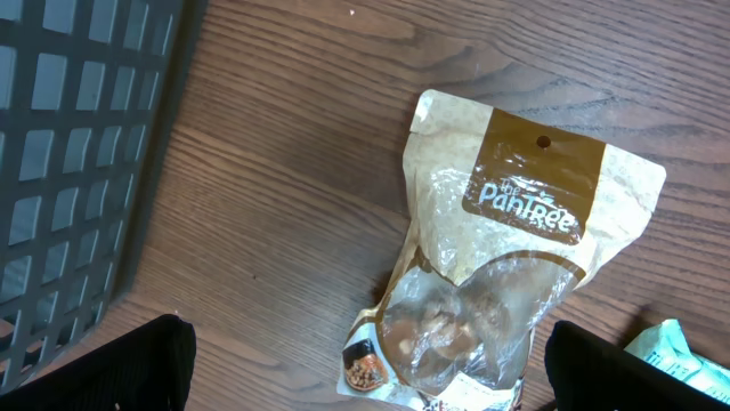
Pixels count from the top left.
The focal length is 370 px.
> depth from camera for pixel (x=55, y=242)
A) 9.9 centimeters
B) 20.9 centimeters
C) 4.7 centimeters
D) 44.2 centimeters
B
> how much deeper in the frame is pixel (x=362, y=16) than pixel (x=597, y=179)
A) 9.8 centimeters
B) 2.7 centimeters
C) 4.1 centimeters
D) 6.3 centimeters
C
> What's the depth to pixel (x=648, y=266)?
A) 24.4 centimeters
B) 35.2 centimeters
A
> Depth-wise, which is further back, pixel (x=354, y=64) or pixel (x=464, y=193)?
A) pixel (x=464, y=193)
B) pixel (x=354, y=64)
B
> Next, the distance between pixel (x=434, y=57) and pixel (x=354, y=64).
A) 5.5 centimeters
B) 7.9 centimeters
A
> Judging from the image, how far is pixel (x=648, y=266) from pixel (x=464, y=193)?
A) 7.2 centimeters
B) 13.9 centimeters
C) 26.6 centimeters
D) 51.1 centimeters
B
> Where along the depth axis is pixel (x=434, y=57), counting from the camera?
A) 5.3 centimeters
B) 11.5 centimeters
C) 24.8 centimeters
C
